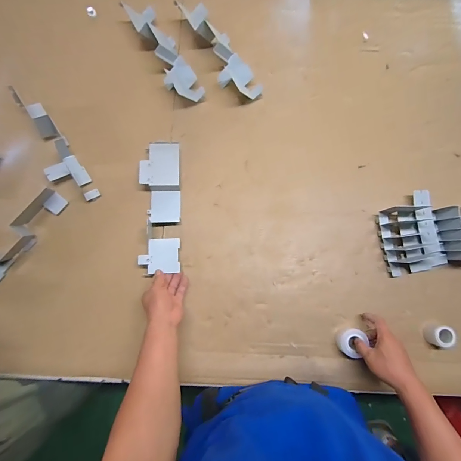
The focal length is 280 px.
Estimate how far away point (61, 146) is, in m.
0.664
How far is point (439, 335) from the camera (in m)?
0.590
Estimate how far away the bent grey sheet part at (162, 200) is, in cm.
68.3
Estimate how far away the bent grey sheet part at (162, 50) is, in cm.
74.5
